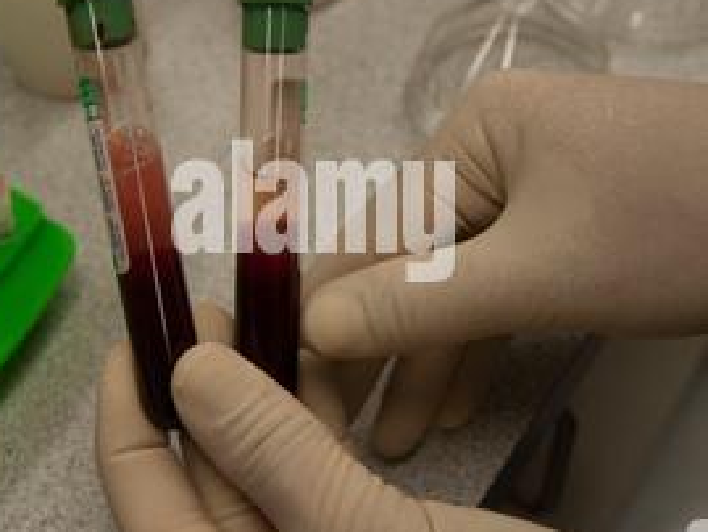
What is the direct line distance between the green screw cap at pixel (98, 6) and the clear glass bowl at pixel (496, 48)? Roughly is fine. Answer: approx 7in
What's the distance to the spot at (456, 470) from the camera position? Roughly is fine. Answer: Looks like 18in.
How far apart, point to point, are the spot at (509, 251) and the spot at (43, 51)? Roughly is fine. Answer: Around 7in, point to point.
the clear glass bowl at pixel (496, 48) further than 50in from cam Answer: no
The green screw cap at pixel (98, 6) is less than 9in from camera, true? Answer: no
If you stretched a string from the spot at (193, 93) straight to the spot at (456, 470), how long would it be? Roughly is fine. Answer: It's about 7in.
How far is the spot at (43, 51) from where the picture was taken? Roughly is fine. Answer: The depth is 21in.
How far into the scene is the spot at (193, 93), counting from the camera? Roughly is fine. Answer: The camera is 21in from the spot at (193, 93).
